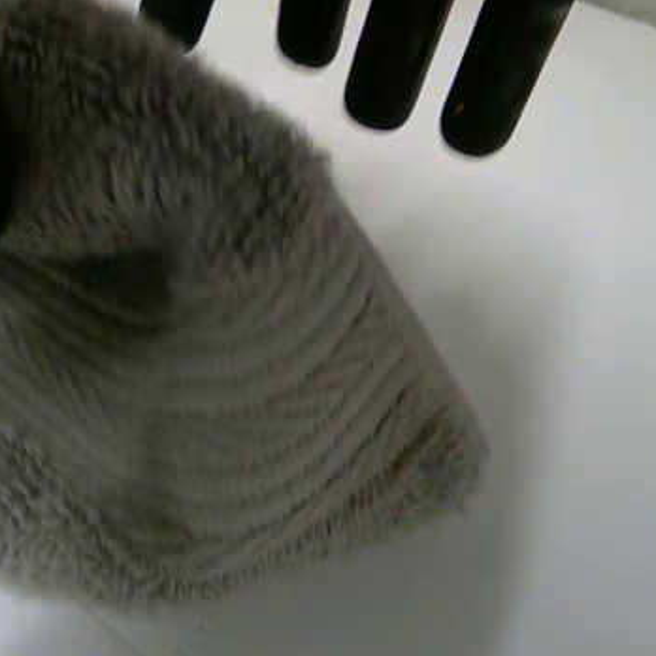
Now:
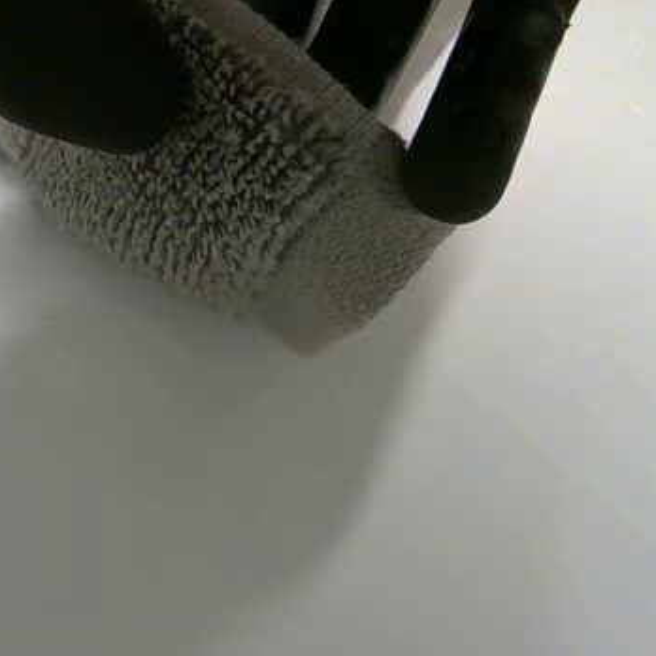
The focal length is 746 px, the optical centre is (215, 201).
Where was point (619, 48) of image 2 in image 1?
out of view
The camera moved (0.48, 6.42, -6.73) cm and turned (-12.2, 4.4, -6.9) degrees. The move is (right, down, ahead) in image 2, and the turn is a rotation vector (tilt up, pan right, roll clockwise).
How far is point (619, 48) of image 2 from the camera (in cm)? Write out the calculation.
In image 1: out of view, so can't triangulate
Depth: about 37.6 cm
